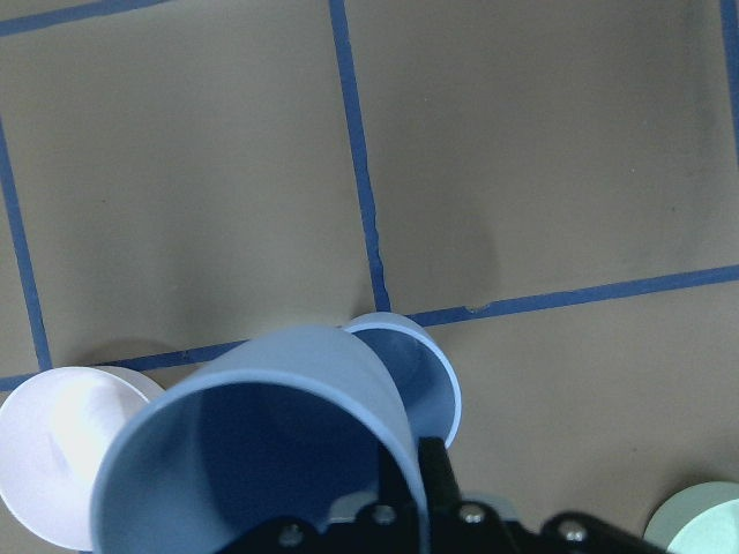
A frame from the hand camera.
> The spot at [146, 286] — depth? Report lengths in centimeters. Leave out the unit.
36.6
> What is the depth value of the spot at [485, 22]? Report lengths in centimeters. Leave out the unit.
34.1
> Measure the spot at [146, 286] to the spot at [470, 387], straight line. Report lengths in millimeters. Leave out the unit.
230
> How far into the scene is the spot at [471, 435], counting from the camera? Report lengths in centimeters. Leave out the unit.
36.4
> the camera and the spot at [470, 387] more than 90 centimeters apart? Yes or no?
No.
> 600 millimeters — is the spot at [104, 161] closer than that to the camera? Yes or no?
Yes.
